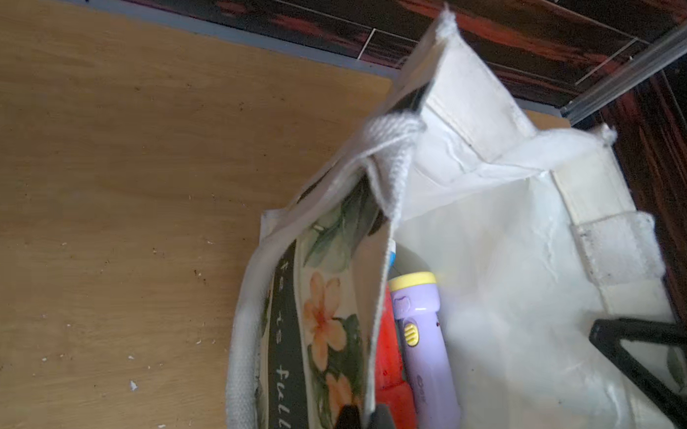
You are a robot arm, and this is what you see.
Between the tote bag at (502, 293) and point (112, 57), the distance is 16.7 inches.
Between point (608, 137) and point (215, 138), the distance is 13.6 inches.
Between point (451, 186) and point (614, 82), the distance is 25.9 inches.
Between point (133, 124) and point (578, 263), the distance is 15.5 inches.
By my estimate, the tote bag at (502, 293) is 9.1 inches from the camera.
Point (578, 263) lies at roughly 7.6 inches from the camera.
